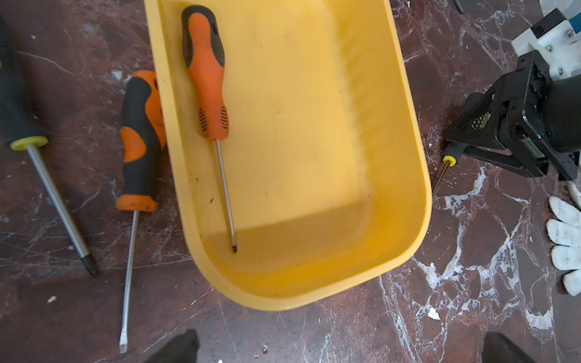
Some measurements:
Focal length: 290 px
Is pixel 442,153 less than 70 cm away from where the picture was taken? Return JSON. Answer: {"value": true}
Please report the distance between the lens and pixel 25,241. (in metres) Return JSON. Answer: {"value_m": 0.179}
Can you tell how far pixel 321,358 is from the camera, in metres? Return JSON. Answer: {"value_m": 0.221}
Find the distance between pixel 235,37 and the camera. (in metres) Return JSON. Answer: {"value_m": 0.236}
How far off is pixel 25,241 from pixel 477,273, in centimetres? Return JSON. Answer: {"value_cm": 37.0}
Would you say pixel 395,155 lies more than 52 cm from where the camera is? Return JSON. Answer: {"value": false}
